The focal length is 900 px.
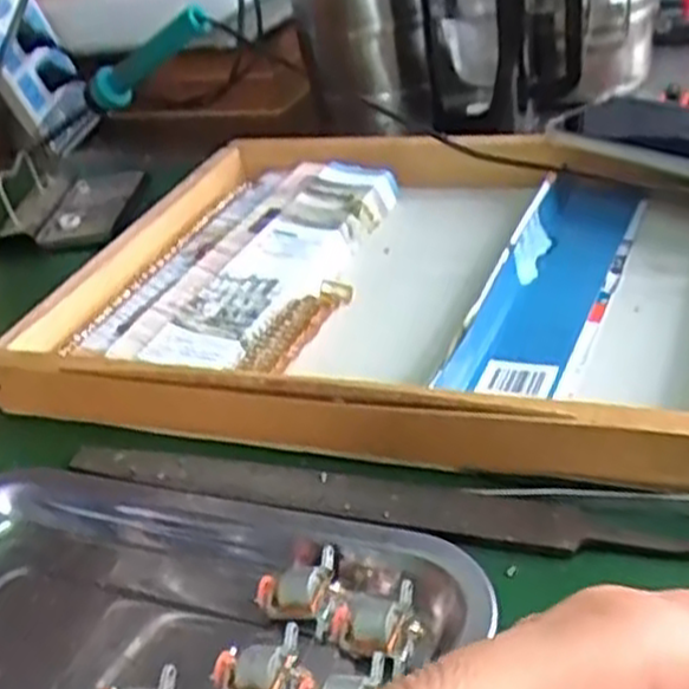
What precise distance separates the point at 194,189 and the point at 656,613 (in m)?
0.544

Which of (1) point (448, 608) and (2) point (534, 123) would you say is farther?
(2) point (534, 123)

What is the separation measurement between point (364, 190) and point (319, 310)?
15.6 cm

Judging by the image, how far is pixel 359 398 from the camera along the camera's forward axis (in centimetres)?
39.9

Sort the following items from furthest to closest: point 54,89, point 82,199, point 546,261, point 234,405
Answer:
point 54,89
point 82,199
point 546,261
point 234,405

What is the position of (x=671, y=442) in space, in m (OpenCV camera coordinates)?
(0.126, 0.038, 0.346)

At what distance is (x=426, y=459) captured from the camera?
40.1 centimetres

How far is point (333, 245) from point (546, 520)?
271 mm

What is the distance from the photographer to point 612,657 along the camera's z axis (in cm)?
14.4

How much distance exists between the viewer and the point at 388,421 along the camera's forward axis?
15.61 inches

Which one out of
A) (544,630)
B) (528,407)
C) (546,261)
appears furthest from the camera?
(546,261)

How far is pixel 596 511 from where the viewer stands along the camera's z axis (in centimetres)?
36.0

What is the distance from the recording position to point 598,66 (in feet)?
2.597

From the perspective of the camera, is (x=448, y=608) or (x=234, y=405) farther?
(x=234, y=405)

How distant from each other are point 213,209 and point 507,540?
1.247 feet

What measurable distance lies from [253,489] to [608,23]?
1.839 ft

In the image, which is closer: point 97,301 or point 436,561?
point 436,561

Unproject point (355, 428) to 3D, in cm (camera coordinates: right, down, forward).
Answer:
(0.5, 3.8, 40.6)

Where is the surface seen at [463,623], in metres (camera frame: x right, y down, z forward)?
(0.042, 0.099, 0.319)

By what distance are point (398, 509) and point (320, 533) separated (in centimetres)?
3.9

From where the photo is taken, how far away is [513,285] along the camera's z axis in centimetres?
51.2

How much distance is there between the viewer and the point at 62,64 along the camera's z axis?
2.758 ft

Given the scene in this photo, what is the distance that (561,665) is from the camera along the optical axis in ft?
0.472
